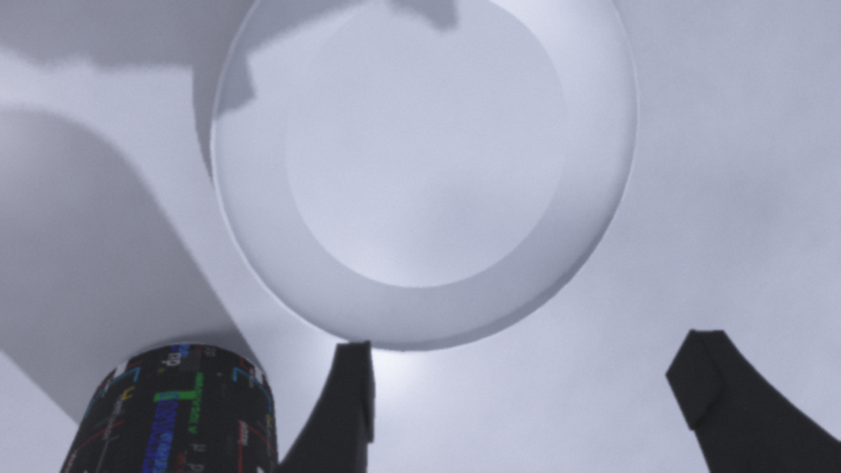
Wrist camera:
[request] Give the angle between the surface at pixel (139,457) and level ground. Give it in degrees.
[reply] 90
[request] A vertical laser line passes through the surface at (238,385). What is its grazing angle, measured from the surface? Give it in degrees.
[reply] 0
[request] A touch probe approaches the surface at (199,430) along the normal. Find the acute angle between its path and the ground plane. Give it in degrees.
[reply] 0
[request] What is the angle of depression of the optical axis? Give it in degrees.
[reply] 63
